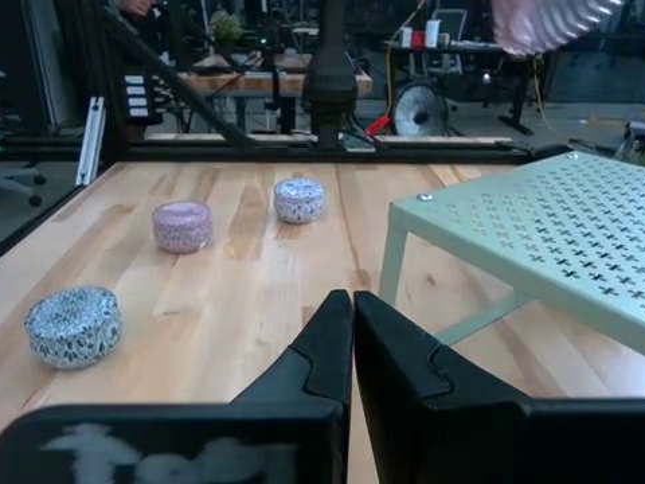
The image puts the spot at pixel [97, 274] at a depth of 0.43 m.
Between the spot at pixel [577, 288] and the spot at pixel [390, 24], the nearer to the camera turns out to be the spot at pixel [577, 288].
The 3D distance between the spot at pixel [390, 24] and the spot at pixel [18, 343] comes to 4.33 m.
A straight line from the spot at pixel [97, 274] to the spot at pixel [626, 225] would be 0.44 m long.
The distance between the lens and the spot at pixel [626, 225] is 0.24 m.
Of the two, the spot at pixel [371, 311] and the spot at pixel [10, 39], the farther is the spot at pixel [10, 39].
